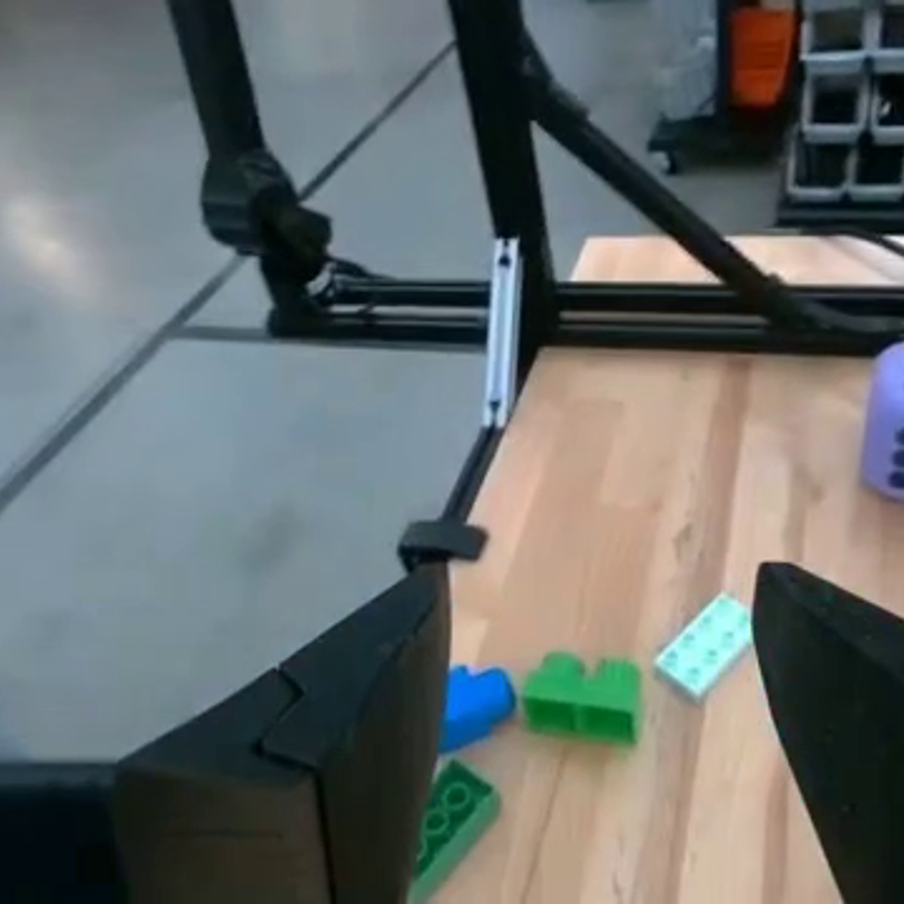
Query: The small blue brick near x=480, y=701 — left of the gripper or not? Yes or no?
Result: yes
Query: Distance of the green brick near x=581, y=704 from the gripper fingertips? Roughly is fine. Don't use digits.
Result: thirty-four centimetres
